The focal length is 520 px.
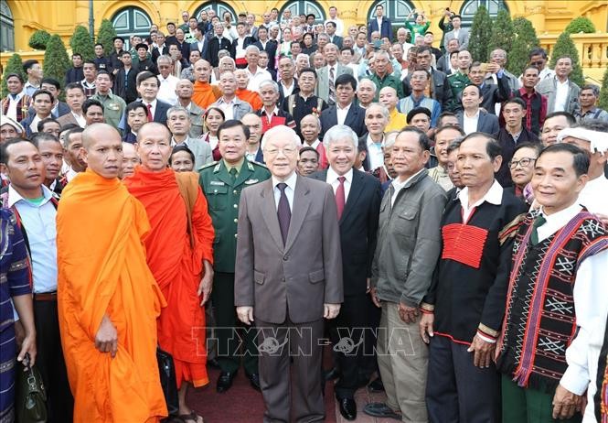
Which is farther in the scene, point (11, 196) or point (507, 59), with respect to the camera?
point (507, 59)

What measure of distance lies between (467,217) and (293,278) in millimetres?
1194

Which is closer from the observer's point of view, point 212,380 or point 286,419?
point 286,419

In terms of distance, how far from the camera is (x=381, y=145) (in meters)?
5.48

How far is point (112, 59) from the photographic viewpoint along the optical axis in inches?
482

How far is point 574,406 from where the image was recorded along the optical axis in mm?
2518

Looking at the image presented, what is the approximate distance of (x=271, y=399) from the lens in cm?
359

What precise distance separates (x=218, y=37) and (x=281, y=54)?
197cm

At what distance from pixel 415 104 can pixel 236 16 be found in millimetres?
19612

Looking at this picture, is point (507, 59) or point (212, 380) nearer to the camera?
point (212, 380)

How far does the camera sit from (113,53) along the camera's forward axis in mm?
12758

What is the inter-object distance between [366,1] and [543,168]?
2307 centimetres

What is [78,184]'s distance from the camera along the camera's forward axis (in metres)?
3.27

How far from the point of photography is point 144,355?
333 centimetres

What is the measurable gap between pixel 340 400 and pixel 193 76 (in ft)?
24.9

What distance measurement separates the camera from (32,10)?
25344 mm

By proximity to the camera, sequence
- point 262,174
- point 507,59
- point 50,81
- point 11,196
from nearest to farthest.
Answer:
point 11,196 < point 262,174 < point 50,81 < point 507,59

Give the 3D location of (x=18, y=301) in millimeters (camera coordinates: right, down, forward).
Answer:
(-1602, 506, 2904)

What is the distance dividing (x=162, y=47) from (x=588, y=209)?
12411 millimetres

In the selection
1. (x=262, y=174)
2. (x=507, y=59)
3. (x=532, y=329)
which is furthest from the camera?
(x=507, y=59)

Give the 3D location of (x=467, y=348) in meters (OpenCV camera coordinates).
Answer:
(1.00, 0.84, 3.17)

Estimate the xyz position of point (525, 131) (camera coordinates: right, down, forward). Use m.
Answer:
(2.57, -0.93, 6.02)

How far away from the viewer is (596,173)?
3.06 m
